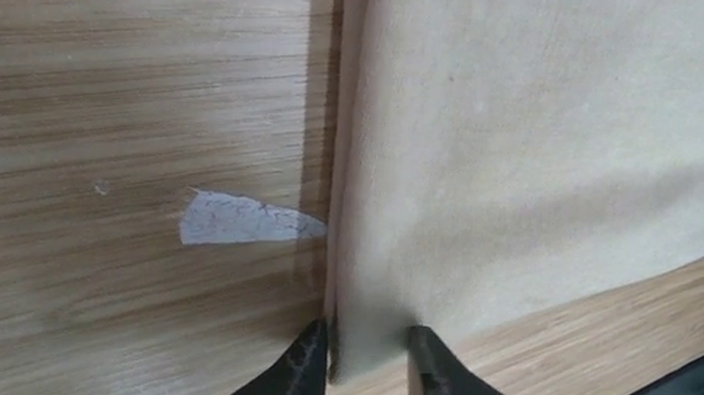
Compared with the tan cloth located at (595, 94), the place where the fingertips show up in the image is lower.
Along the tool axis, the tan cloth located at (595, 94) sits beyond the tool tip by 4.6 cm.
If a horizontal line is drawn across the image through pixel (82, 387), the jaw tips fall above it.
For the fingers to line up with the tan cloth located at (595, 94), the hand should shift 5.9 cm right.
